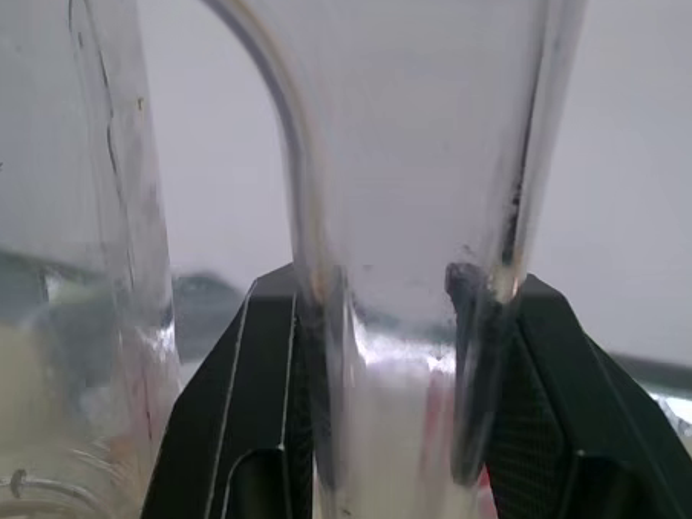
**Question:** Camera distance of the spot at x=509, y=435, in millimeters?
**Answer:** 73 mm.

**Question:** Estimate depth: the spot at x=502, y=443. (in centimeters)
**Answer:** 7.5 cm.

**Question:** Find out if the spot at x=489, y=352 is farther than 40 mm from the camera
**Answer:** Yes.

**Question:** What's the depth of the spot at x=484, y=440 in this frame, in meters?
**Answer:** 0.079 m.

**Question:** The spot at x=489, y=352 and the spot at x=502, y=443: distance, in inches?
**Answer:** 0.4 in.

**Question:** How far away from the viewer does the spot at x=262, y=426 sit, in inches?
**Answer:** 2.5 in.

